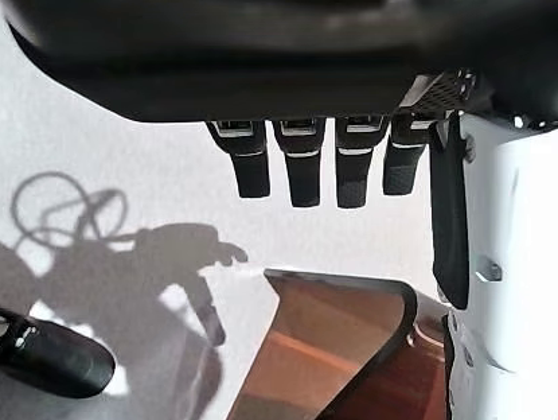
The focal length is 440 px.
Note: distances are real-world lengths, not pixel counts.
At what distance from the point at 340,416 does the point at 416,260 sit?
46.8 centimetres

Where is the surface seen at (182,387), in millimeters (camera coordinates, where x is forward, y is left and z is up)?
(528, 116, -214)

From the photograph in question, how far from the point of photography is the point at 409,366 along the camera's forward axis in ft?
0.808

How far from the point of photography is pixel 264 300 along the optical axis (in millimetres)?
593

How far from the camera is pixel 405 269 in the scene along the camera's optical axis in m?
0.687

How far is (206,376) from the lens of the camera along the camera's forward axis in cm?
54.1

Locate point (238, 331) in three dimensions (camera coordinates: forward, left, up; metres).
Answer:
(0.569, 0.052, -0.160)

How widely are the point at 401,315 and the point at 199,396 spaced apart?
0.371 m

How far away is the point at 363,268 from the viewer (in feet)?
2.165

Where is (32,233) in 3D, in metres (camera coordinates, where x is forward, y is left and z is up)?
(0.517, 0.272, -0.028)

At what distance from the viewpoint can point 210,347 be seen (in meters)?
0.551

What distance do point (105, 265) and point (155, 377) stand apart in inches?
5.67

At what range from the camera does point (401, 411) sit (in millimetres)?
271

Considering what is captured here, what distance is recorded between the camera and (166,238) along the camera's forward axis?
1.859 ft

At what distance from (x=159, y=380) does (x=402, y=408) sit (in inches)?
13.47

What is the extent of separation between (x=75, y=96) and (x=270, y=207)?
0.913ft

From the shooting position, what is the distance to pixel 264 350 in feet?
1.884

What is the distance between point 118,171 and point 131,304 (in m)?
0.165
